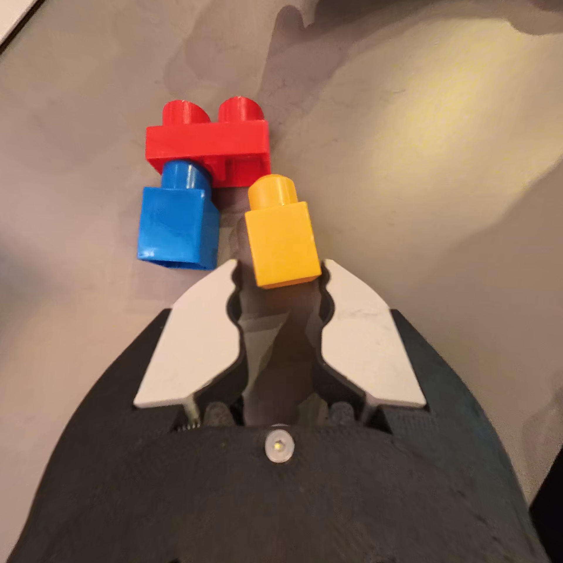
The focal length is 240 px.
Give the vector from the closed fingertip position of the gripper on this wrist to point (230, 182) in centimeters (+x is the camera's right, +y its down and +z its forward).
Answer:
(-3.1, -5.1, 0.5)

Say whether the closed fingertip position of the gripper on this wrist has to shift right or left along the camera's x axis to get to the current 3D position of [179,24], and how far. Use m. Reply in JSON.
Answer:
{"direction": "left", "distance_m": 0.070}

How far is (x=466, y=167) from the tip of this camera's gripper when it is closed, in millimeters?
134

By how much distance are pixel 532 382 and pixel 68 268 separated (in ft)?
0.946

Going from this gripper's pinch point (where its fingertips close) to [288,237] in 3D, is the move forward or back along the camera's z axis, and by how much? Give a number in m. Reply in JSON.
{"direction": "back", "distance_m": 0.027}

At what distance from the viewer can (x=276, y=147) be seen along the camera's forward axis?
0.153 m

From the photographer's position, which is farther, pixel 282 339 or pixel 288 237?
pixel 282 339

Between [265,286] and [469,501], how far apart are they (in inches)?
3.65

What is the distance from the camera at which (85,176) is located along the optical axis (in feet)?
0.502

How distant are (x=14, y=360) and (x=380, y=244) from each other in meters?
0.234

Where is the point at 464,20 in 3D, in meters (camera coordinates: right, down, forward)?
(0.123, -0.176, 0.159)

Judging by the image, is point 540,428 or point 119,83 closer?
point 540,428

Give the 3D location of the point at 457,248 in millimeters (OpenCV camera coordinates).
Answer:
(109, -20, 146)

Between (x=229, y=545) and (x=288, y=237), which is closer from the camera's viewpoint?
(x=229, y=545)

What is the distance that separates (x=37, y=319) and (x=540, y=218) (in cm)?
31.6

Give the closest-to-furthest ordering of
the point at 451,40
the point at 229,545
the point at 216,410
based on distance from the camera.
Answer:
the point at 229,545, the point at 216,410, the point at 451,40

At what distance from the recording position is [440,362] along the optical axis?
0.071 meters

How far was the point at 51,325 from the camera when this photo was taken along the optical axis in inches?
5.70

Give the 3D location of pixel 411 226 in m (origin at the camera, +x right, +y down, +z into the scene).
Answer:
(0.081, -0.034, 0.147)

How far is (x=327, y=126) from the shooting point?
0.505 ft

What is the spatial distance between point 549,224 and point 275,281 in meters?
0.175

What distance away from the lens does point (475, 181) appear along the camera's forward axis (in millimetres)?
149

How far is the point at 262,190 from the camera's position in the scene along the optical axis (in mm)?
122

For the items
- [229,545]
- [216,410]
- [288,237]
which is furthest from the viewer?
[288,237]

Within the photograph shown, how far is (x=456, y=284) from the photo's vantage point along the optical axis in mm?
144

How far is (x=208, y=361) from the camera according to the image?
0.233 feet

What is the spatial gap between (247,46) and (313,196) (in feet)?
0.375
